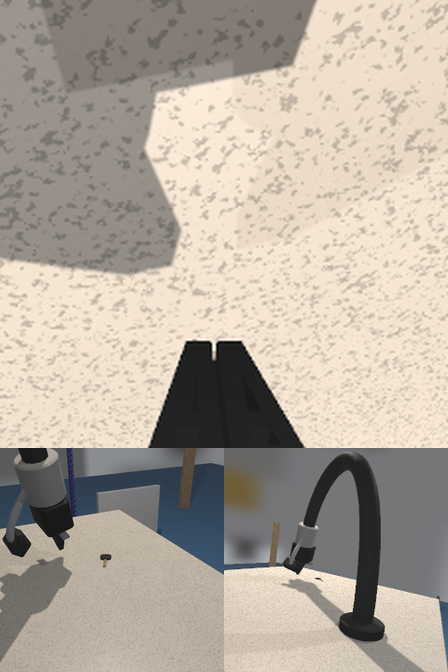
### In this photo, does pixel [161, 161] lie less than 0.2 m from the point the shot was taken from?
yes

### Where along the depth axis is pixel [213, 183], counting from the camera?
0.089 m

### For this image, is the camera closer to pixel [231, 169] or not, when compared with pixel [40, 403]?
yes

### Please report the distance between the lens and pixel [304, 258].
0.111 m

